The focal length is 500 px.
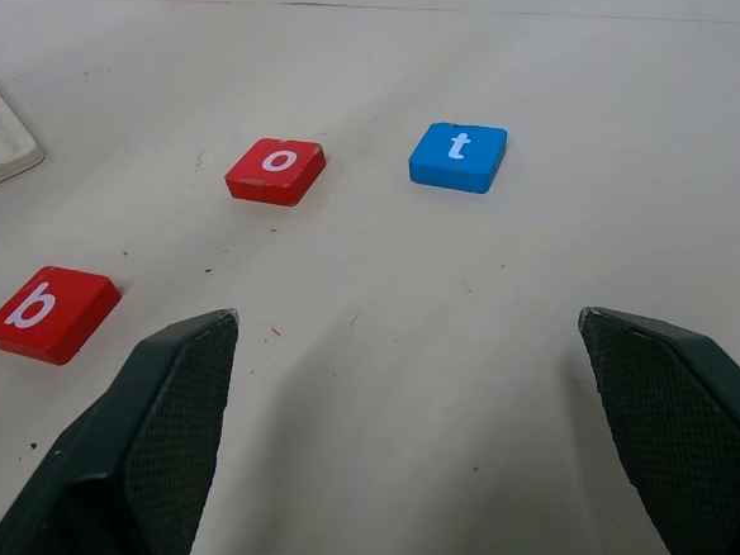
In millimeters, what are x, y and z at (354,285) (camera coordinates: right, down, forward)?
(-5, 2, 150)

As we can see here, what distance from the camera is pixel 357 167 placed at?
19.2cm

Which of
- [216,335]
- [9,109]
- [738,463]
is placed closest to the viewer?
[738,463]

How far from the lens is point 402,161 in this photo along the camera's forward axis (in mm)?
191

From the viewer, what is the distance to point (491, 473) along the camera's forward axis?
10.8 cm

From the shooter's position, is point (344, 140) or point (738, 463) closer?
point (738, 463)

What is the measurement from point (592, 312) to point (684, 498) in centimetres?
3.7

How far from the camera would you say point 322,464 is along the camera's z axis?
0.114 metres

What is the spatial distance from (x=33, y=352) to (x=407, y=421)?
0.111 meters

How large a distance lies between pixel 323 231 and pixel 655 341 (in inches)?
4.43

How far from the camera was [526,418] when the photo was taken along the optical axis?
0.378 feet

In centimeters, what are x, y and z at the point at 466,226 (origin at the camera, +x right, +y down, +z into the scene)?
(3.1, -1.7, 16.2)

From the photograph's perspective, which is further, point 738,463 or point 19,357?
point 19,357

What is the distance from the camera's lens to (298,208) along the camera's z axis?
179 millimetres

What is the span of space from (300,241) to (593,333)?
3.90 inches

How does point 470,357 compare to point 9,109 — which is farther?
point 9,109

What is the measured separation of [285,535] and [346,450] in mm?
22

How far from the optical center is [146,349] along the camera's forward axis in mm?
74

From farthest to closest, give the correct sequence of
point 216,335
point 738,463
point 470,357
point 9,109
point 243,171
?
point 9,109, point 243,171, point 470,357, point 216,335, point 738,463

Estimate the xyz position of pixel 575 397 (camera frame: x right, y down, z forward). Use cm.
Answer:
(4.8, 2.8, 11.7)

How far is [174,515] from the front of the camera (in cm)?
6.9

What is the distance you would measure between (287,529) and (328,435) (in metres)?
0.022

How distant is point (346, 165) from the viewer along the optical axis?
0.194 m
